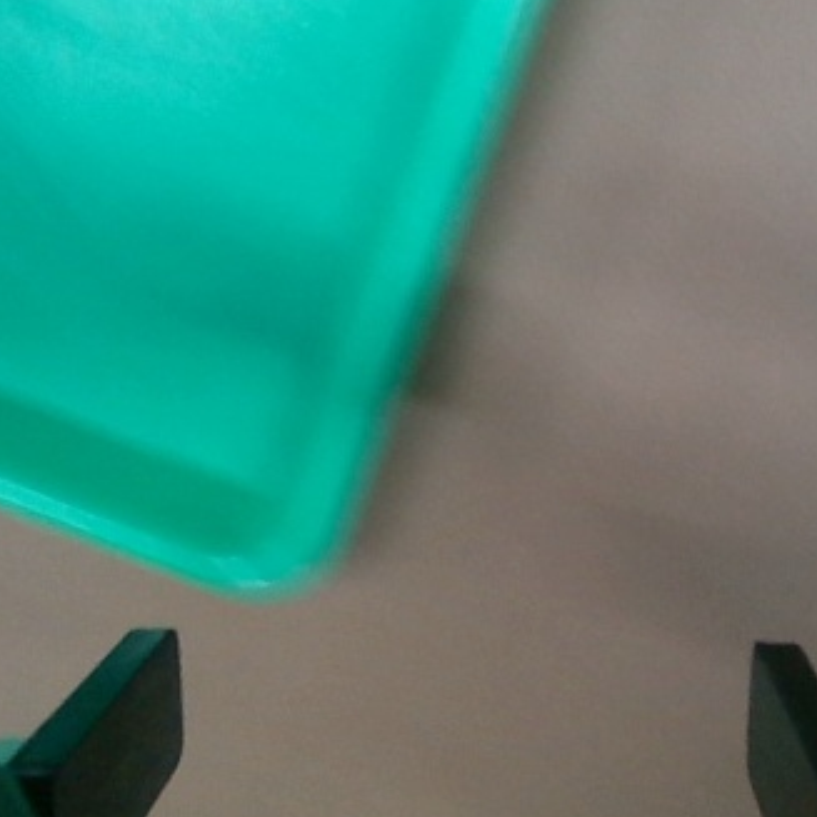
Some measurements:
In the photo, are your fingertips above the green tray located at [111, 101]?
No
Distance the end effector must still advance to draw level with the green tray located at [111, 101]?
About 98 mm
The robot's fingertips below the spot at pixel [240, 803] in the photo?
No
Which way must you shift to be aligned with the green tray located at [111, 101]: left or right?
Left
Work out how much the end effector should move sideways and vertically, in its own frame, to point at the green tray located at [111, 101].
Left: 99 mm; up: 114 mm
